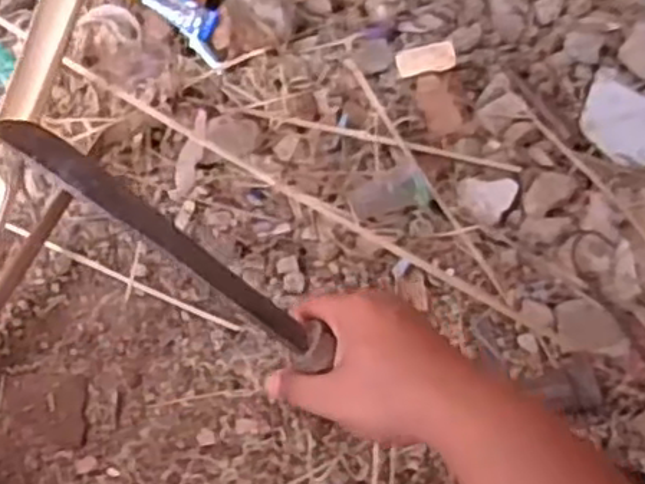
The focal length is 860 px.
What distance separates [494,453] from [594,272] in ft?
2.295

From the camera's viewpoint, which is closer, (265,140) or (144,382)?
(144,382)

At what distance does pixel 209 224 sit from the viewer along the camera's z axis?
1.098 metres

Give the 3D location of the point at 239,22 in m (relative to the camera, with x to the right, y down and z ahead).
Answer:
(-0.116, -0.303, 1.195)

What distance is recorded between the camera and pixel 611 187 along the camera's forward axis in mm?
1162

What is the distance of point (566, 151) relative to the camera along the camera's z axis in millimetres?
1196

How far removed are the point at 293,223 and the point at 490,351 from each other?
288 millimetres

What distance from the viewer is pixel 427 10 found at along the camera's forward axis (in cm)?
134.2

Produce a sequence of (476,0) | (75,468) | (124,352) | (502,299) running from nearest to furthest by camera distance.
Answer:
(75,468) < (124,352) < (502,299) < (476,0)

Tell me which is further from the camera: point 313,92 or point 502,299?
point 313,92

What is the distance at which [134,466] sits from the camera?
0.898 meters

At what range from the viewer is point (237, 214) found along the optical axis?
1110 mm

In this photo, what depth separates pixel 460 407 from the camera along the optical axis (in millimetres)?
458

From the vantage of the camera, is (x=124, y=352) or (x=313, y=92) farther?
(x=313, y=92)

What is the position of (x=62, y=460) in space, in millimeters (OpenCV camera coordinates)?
(-276, 232, 888)

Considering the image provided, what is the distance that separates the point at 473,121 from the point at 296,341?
758 mm

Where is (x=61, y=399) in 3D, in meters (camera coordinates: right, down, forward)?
(-0.287, 0.174, 0.920)

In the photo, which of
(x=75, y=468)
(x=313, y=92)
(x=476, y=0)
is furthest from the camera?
(x=476, y=0)

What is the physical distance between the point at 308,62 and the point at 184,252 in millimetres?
800

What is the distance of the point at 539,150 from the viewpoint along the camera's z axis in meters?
1.184

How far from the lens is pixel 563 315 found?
1052 millimetres

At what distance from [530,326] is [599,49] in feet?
1.619

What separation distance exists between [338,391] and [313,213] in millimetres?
611
